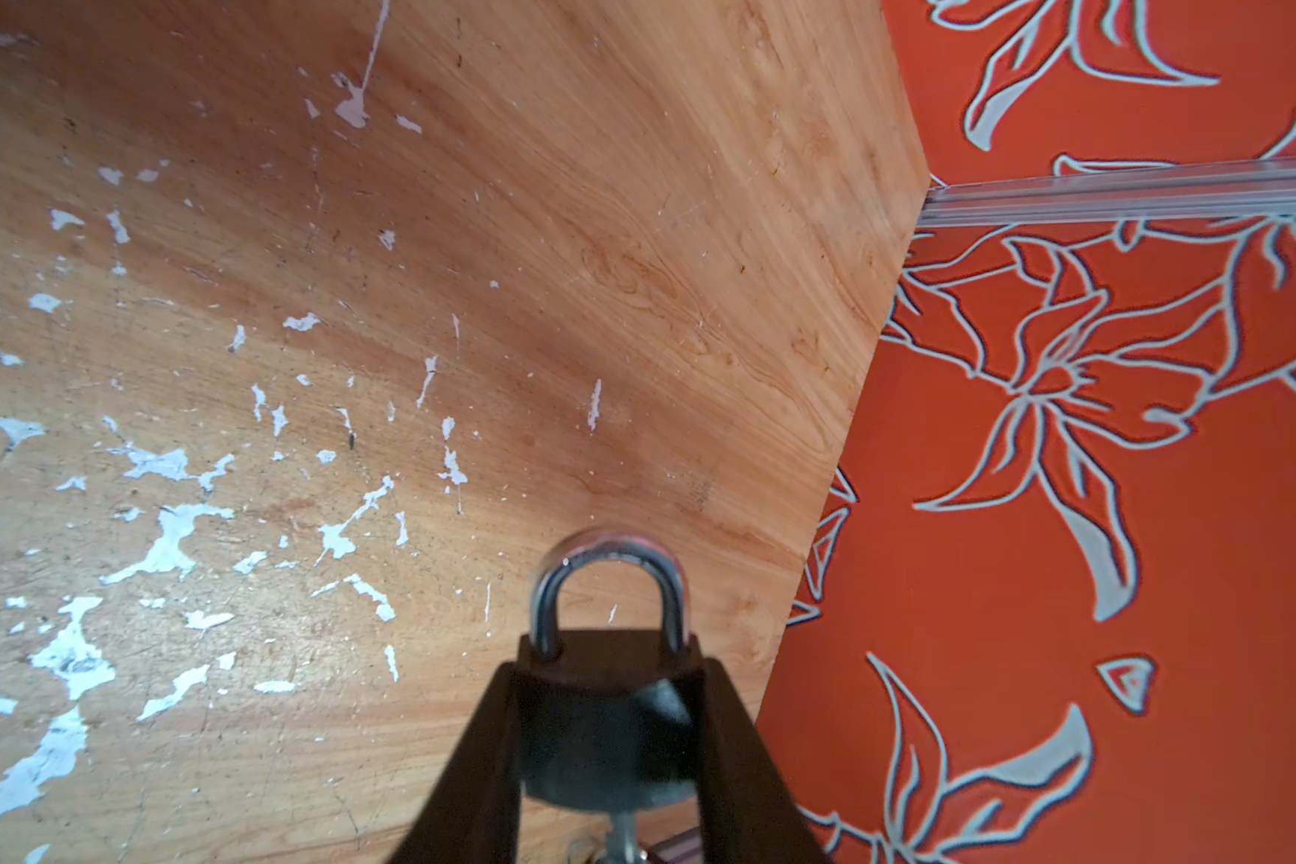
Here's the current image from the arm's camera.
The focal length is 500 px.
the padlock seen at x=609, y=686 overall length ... 4.4 centimeters
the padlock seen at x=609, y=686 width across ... 3.1 centimeters
